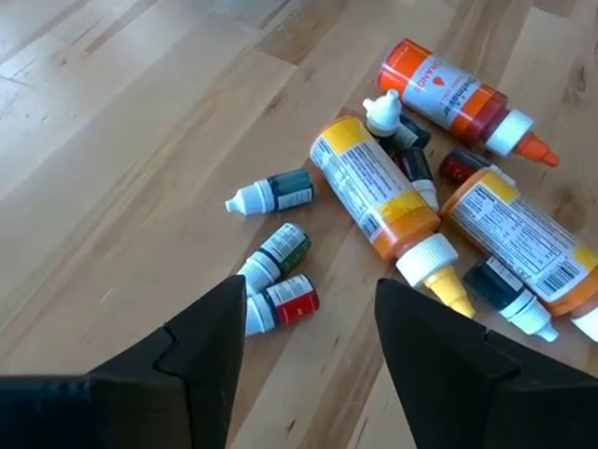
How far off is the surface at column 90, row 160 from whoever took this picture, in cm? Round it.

Around 24cm

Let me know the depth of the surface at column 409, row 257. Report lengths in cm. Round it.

Around 20cm

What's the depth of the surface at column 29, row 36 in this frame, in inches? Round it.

Around 11in

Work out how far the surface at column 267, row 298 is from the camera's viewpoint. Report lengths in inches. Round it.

Around 7in

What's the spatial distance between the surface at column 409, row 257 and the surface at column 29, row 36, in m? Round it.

Around 0.31m

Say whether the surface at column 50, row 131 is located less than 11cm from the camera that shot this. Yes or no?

No

